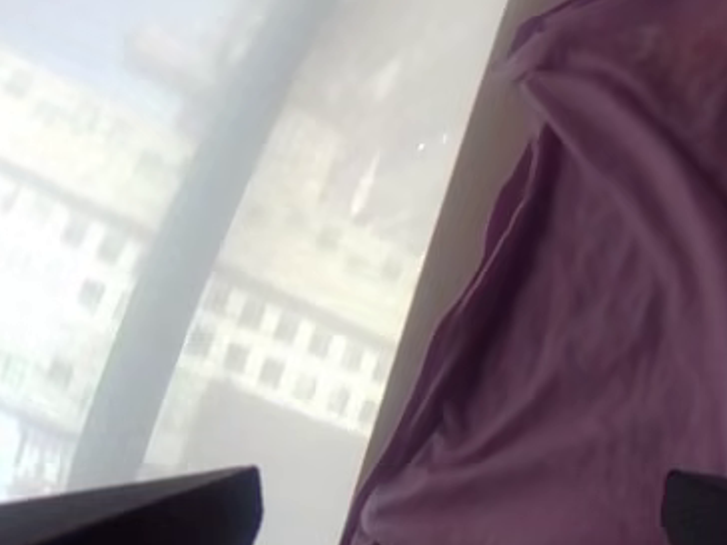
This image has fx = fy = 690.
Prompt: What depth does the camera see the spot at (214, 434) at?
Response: 24.5 inches.

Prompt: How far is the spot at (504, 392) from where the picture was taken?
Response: 14.9 inches.

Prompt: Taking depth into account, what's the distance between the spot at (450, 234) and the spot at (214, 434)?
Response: 11.5 inches.

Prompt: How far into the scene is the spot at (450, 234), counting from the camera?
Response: 20.5 inches.

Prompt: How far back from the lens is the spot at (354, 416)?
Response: 26.0 inches.

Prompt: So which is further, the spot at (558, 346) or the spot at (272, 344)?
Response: The spot at (272, 344).

